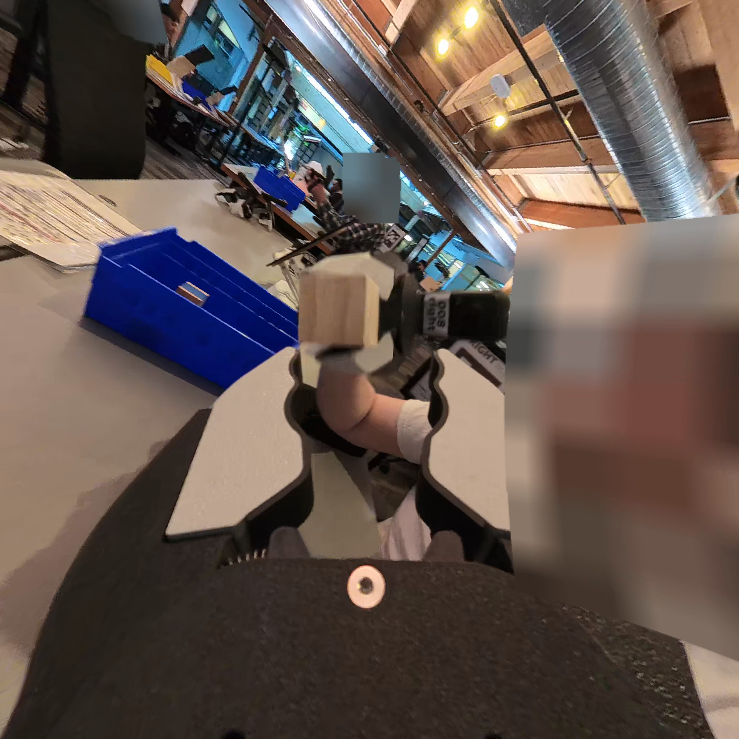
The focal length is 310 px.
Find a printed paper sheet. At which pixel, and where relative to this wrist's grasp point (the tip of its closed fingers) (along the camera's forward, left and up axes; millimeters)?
(44, 216), offset (342, 509, 233)

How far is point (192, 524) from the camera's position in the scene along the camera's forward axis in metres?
0.061

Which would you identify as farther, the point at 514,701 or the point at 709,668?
the point at 709,668

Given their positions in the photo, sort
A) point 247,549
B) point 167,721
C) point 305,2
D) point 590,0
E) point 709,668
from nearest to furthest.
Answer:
point 167,721 < point 247,549 < point 709,668 < point 590,0 < point 305,2

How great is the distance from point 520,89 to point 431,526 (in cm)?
518.7

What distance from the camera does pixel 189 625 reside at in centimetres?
4.5

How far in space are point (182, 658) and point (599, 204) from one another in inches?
232.65

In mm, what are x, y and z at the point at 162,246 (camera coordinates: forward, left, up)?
(526, 351, 208)

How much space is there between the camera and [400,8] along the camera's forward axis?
3713mm

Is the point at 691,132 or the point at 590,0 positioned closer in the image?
the point at 590,0

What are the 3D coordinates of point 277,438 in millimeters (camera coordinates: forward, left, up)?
(81, 24, -18)

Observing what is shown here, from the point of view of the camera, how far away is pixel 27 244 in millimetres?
418

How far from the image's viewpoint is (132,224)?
64.9 centimetres

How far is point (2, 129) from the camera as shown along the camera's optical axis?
1906 mm

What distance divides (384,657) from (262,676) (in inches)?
0.63

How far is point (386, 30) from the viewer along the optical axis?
14.082 ft

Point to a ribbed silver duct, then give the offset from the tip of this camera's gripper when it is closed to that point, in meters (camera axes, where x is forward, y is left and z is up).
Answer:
(624,108), offset (1.897, -1.677, 1.712)

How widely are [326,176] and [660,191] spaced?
291.2 centimetres

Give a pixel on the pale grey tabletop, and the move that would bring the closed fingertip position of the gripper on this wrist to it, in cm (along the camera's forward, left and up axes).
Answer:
(80, 420), offset (16.0, 28.3, -5.8)

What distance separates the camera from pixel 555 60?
272.7cm

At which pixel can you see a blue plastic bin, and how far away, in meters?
[188,316], 0.405 meters
